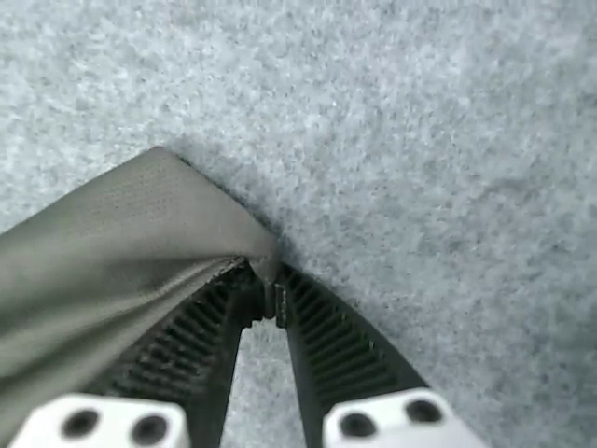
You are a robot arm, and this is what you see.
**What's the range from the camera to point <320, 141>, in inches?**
Roughly 4.5 inches from the viewpoint.

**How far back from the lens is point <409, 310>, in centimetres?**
12.0 centimetres.

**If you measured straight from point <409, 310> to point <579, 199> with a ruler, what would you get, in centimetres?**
It comes to 5.2 centimetres.

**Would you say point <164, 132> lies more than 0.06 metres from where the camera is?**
Yes

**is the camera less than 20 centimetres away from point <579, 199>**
Yes

